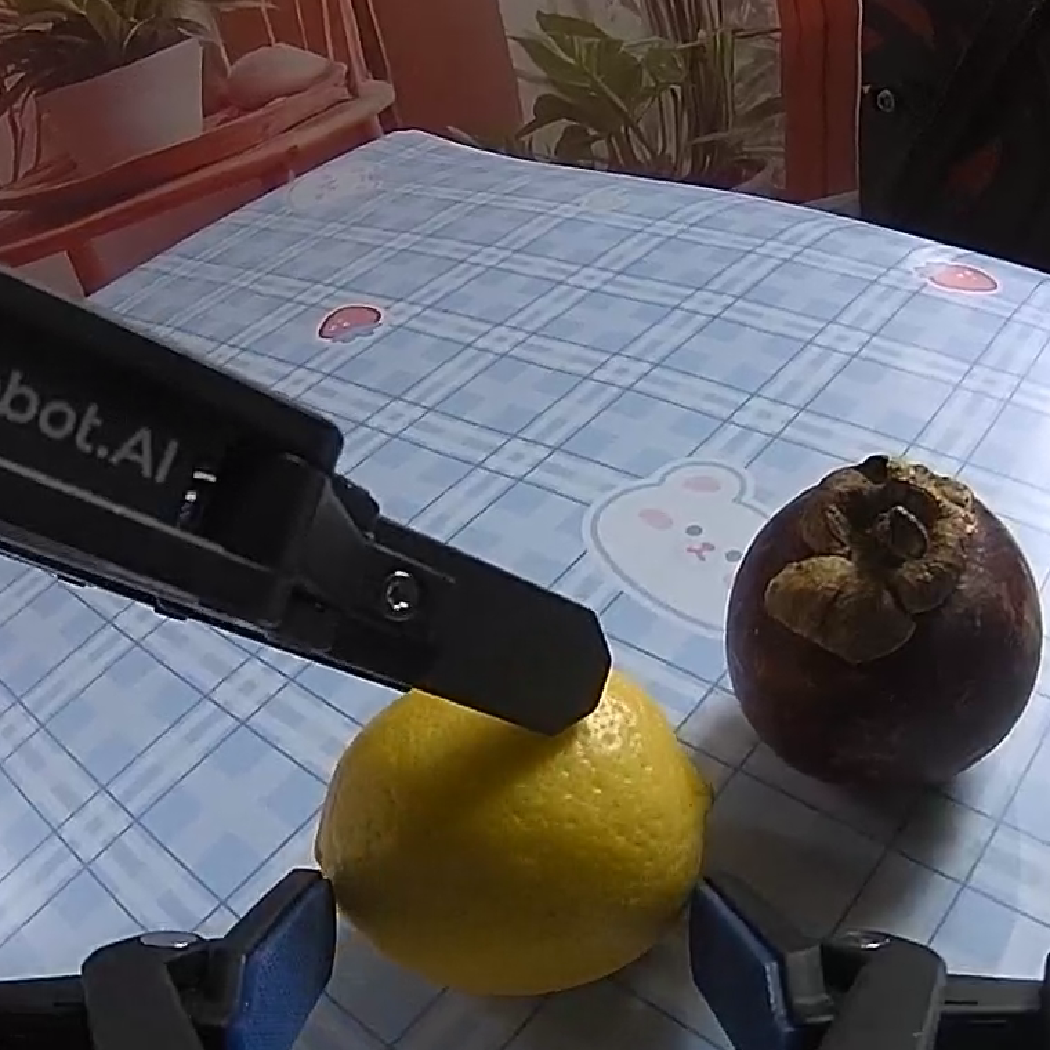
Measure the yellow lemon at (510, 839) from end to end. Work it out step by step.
Actual size ≈ 5.3 cm
Edge pixels: (318, 860), (703, 819)
Apparent size = √((703 - 318)² + (860 - 819)²) = 387 px
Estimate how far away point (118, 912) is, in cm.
20.7
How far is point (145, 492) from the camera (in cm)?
8.3
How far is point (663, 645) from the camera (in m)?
0.23
